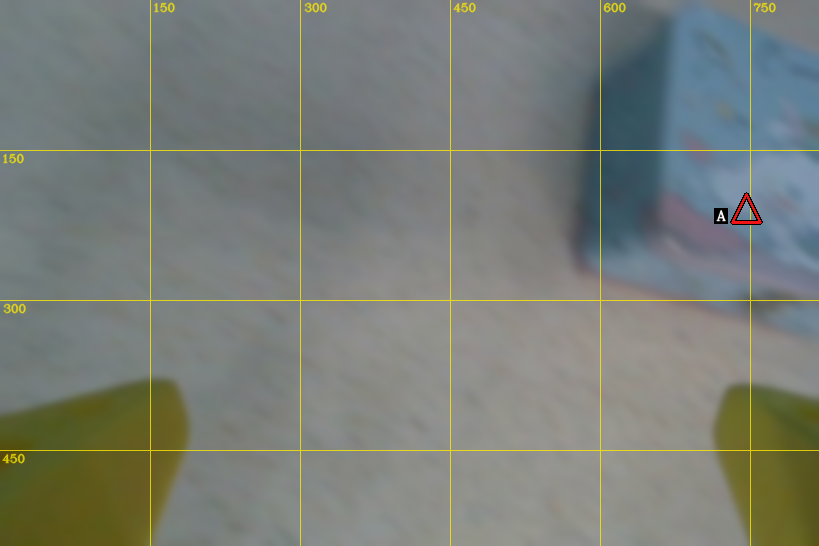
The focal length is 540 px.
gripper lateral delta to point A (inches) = 5 to the right
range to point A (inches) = 9
